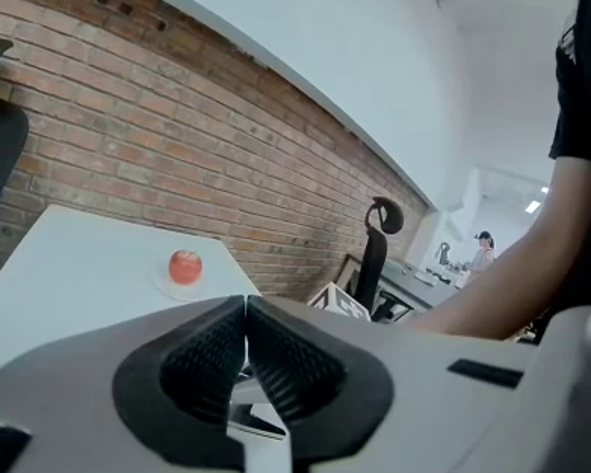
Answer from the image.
[request] What's the distance to point (404, 263) from the camera position?
[reply] 89.8 in
[request] How far does the camera sit from point (61, 245)?
[reply] 14.1 in
[request] I'd like to know the distance between point (62, 70) and point (71, 68).
[reply] 1.1 in
